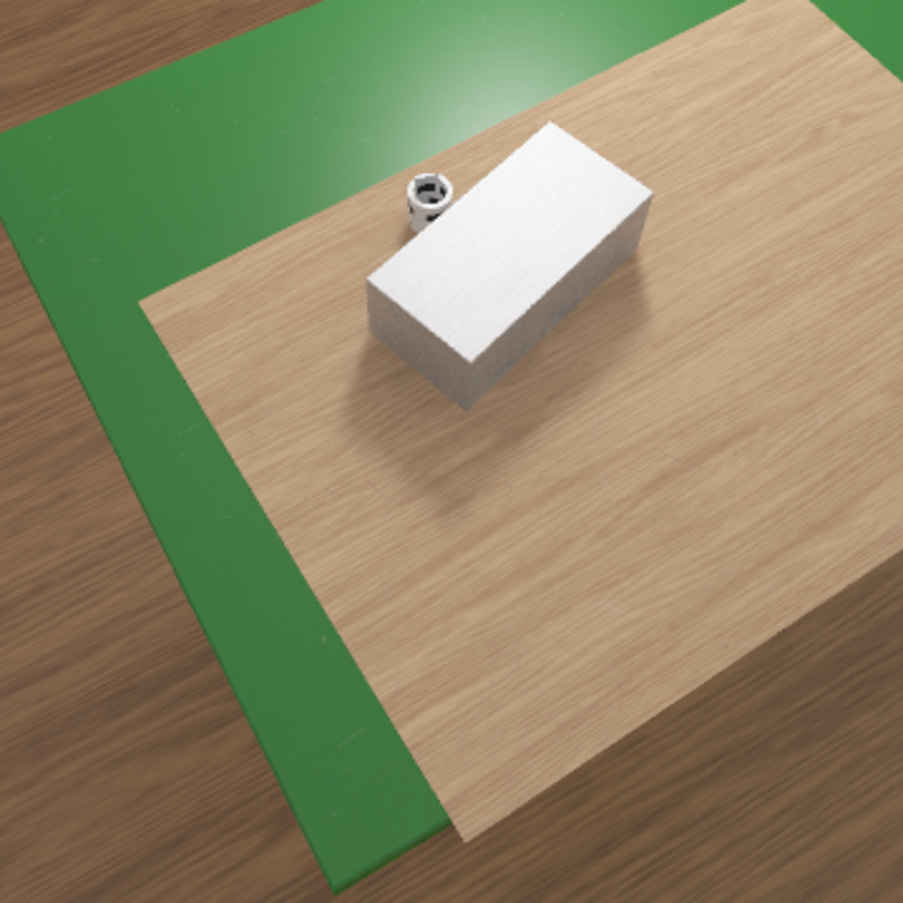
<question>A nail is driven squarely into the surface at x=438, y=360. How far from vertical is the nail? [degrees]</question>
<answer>approximately 90°</answer>
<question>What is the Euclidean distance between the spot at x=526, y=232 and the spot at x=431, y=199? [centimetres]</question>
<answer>approximately 11.5cm</answer>
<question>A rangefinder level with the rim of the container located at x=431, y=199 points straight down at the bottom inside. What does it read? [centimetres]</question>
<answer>approximately 3.2cm</answer>
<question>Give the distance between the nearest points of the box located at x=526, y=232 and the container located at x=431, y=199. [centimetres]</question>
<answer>approximately 2.1cm</answer>
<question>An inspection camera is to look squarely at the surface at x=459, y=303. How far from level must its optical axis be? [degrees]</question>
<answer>approximately 90°</answer>
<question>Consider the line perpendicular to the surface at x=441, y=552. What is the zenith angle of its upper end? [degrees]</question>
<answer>approximately 0°</answer>
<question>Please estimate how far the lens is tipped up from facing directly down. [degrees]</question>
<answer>approximately 26°</answer>
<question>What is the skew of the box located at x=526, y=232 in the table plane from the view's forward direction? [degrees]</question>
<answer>approximately 39°</answer>
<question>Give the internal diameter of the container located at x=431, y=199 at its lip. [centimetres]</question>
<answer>approximately 2.5cm</answer>
